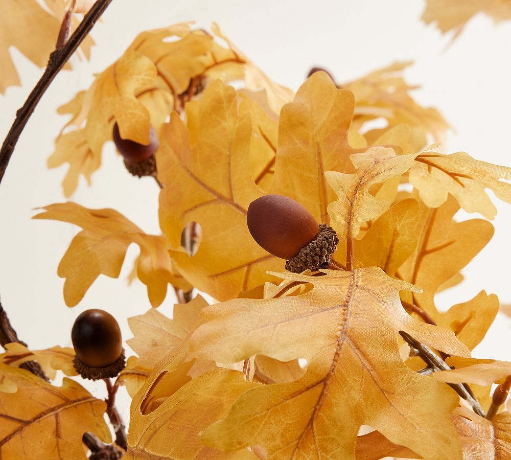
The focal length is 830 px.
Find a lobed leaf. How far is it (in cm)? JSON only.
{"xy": [110, 251], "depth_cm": 35.4}
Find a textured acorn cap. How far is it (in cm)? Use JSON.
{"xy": [99, 370], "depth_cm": 34.4}
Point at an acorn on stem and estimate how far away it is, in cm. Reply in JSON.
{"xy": [291, 232], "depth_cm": 26.5}
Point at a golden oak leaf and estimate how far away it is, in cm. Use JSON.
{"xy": [213, 197], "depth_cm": 31.9}
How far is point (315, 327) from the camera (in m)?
0.241
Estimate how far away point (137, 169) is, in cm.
40.0
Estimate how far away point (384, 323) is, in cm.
24.4
